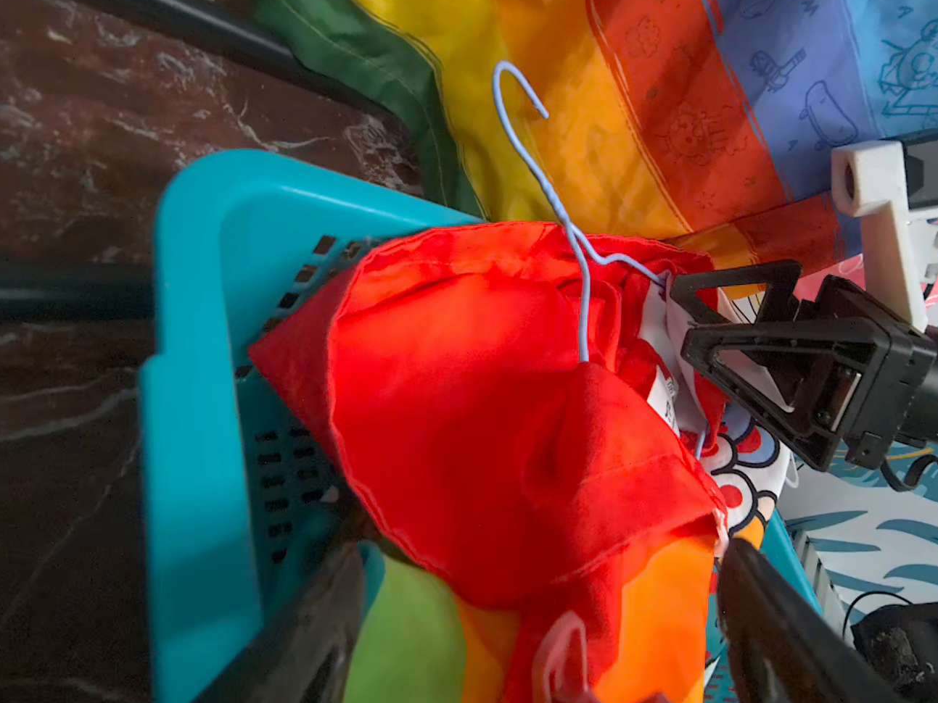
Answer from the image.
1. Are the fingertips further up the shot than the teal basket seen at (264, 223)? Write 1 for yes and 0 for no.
0
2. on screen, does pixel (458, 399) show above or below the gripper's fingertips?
Above
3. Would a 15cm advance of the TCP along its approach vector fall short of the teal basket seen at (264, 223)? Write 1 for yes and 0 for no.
0
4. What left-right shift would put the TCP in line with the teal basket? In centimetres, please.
Left: 8.2cm
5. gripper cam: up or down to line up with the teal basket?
Up
